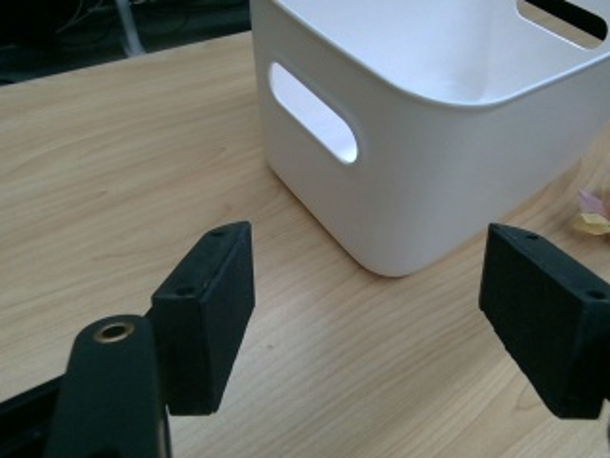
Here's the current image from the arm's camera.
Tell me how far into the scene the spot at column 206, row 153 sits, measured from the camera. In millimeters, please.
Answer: 352 mm.
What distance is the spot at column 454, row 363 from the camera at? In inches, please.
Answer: 9.8 in.
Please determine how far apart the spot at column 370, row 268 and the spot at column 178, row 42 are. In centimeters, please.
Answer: 175.0 cm.
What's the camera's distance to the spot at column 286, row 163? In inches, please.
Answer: 11.6 in.
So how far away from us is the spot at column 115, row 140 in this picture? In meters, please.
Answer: 0.357 m.
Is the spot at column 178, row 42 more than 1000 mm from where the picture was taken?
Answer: Yes.
